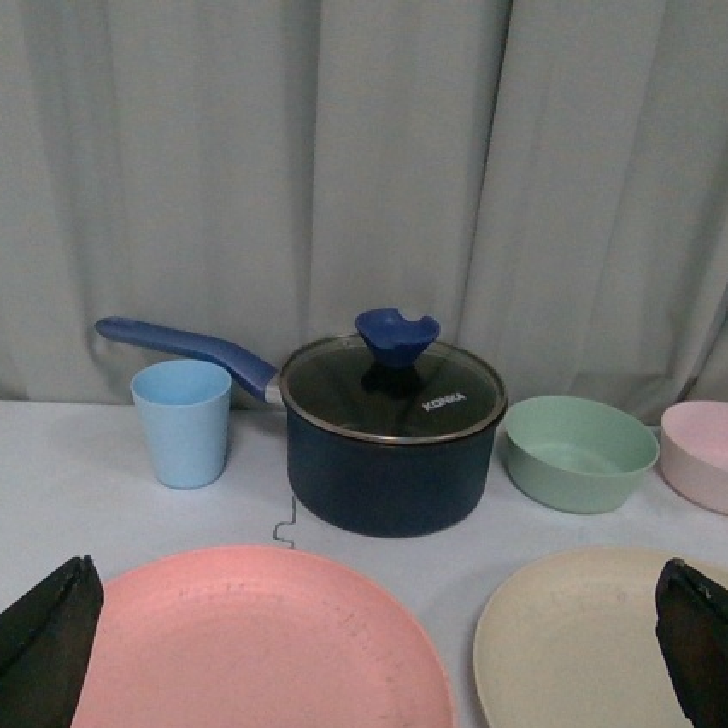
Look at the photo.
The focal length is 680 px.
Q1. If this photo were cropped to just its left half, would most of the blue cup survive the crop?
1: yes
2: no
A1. 1

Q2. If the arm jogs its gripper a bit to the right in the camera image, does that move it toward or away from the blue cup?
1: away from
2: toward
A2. 1

